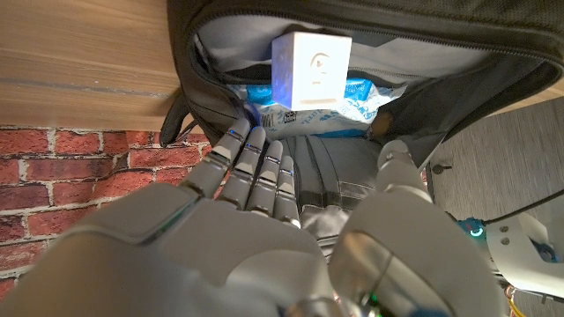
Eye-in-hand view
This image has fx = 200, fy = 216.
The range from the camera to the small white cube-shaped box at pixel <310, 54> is 0.162 m.
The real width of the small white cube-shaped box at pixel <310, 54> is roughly 0.069 m.
